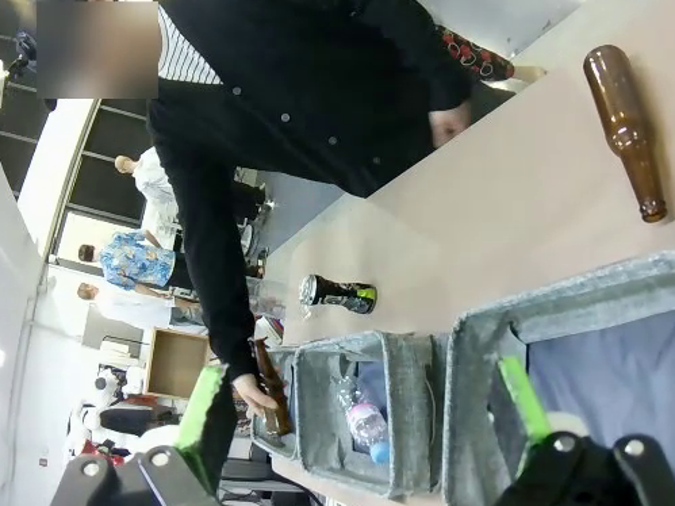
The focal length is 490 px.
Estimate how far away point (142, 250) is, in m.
3.929
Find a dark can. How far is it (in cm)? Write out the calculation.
Location: (356, 296)
Endpoints: (300, 288), (375, 300)
Size in the image = √((375 − 300)² + (300 − 288)²) = 76 px
Actual size ≈ 13.3 cm
Distance from the camera = focal length × actual size ÷ size in the image = 490 × 13.3 ÷ 76 = 85.8 cm
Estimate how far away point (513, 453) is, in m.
0.120
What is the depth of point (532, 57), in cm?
171.8
